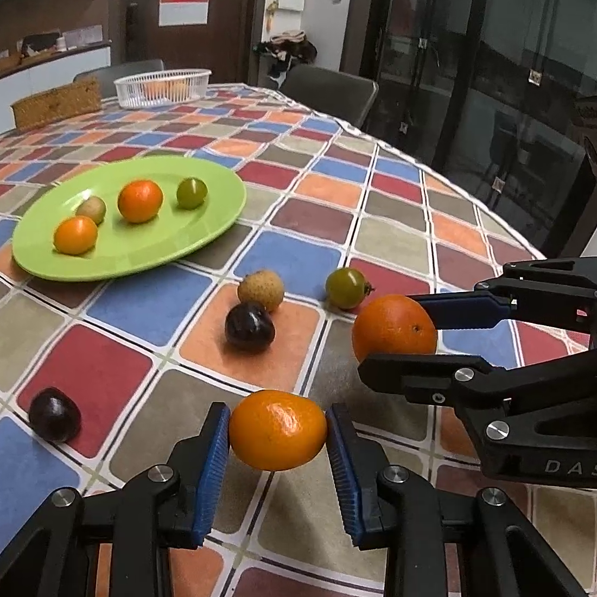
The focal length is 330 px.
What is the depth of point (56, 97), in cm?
57.0
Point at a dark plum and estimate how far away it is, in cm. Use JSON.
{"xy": [249, 329], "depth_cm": 17.7}
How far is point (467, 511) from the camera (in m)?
0.065
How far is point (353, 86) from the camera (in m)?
0.582
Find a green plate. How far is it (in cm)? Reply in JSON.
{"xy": [125, 248], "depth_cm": 23.9}
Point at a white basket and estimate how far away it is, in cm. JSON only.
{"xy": [186, 84], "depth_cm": 62.1}
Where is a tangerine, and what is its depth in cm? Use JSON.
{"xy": [276, 429], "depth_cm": 10.8}
